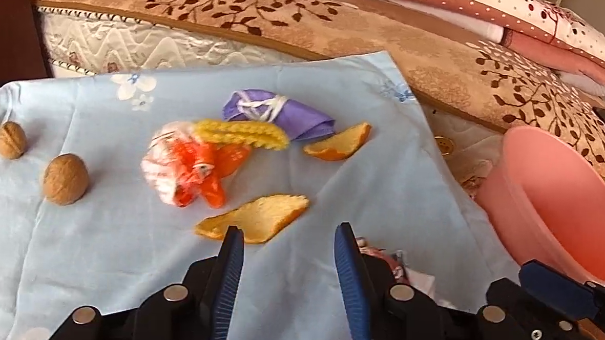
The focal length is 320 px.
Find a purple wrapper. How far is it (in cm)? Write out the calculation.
Location: (303, 123)
Endpoints: (229, 100), (333, 131)
Apparent span = √((333 - 229)² + (131 - 100)²) = 109 px
True span ≈ 9.0 cm
Depth = focal length · true span / apparent span = 320 · 9.0 / 109 = 26.4 cm
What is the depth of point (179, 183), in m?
0.189
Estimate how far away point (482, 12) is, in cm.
50.6
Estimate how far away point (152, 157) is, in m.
0.194
